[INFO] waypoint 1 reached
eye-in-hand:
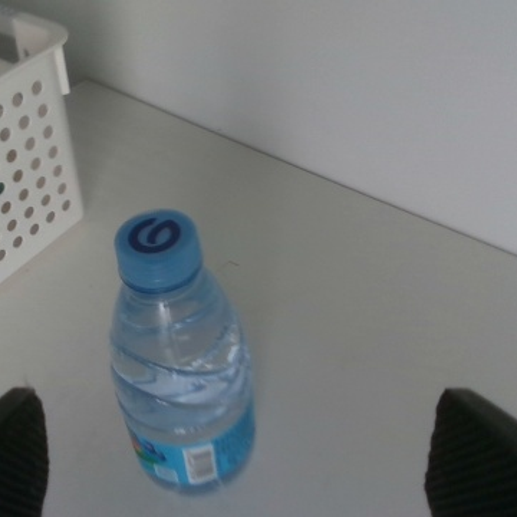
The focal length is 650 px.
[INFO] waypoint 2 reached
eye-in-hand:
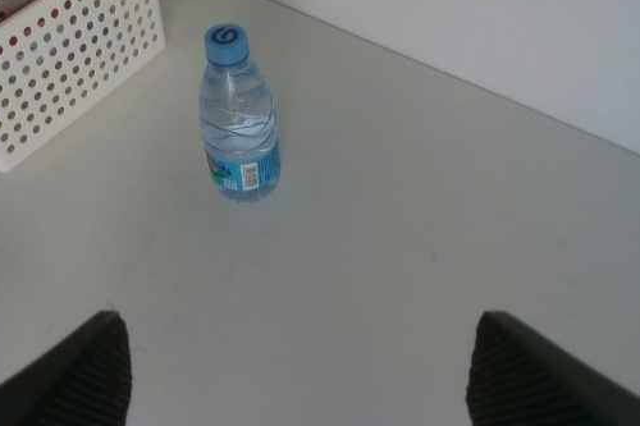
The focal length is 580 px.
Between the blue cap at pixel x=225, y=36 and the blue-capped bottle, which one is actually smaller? the blue cap
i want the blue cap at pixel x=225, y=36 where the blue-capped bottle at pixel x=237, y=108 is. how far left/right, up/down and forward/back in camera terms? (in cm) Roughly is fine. right 1 cm, down 5 cm and forward 2 cm
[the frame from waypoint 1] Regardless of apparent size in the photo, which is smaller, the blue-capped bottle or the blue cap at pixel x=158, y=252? the blue cap
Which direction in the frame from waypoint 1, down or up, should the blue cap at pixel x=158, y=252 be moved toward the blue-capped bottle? down
